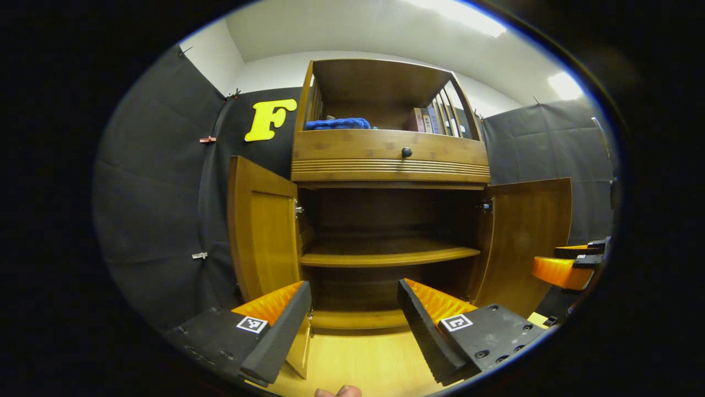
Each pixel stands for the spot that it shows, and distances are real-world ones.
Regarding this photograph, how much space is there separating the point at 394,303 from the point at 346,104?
109.0 centimetres

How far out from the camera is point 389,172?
16.23 inches

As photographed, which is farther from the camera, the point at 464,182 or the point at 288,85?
the point at 288,85

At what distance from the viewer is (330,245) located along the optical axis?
0.612m

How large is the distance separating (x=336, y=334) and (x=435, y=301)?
1.876 feet

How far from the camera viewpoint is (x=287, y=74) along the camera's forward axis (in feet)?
2.862

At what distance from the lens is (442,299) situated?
93 mm

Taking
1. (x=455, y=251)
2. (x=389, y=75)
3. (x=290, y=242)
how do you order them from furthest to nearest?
(x=389, y=75), (x=455, y=251), (x=290, y=242)

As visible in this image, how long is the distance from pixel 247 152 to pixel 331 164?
2.180 ft

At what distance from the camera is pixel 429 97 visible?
67.5 cm

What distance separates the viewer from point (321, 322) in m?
0.465

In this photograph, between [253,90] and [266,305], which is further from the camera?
[253,90]

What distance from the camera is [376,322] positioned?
0.467m

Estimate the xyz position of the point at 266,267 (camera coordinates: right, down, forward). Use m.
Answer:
(-0.113, 0.099, 0.201)

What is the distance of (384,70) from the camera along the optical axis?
51.2 centimetres

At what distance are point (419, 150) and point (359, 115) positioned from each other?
554mm

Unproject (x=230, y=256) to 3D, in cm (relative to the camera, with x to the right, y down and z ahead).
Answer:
(-67.4, 35.0, 77.3)

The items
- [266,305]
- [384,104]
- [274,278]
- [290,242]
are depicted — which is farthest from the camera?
[384,104]

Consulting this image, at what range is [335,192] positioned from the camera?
767mm

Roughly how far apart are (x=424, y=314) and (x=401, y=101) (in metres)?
0.974

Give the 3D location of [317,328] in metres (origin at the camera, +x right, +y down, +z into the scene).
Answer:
(-0.114, 0.488, 0.443)

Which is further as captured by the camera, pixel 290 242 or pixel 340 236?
pixel 340 236

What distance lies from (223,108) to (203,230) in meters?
0.851
